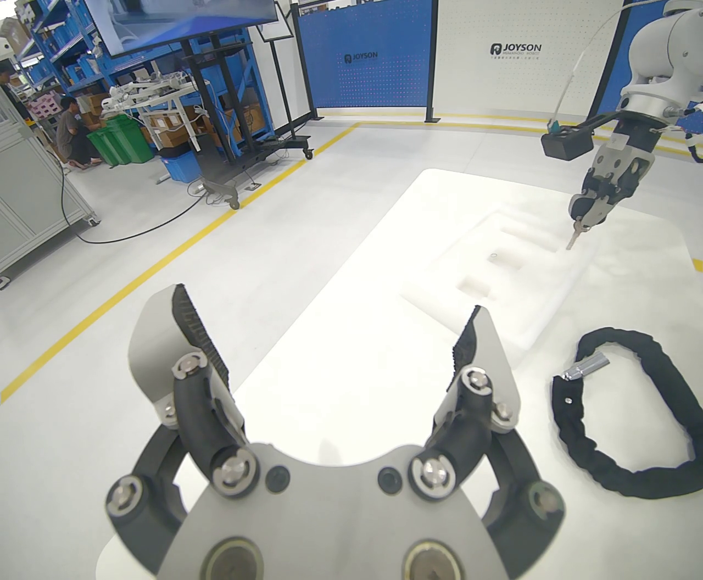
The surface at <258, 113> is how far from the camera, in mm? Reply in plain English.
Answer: The surface at <258, 113> has a depth from the camera of 2811 mm.
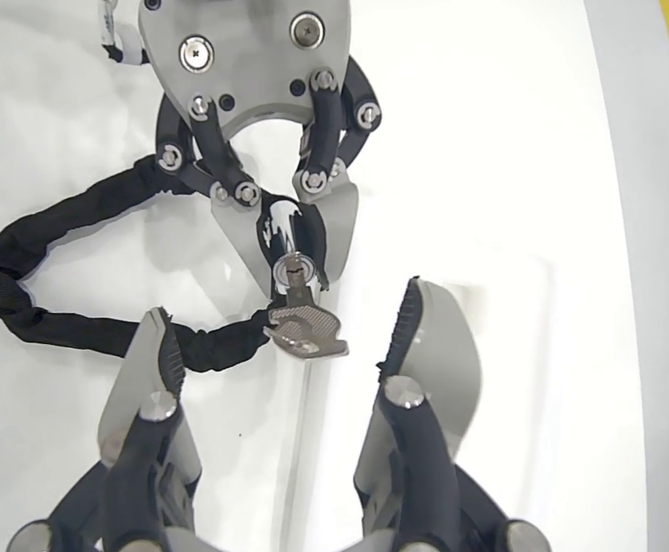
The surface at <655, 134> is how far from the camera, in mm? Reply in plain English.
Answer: The surface at <655, 134> has a depth from the camera of 1467 mm.
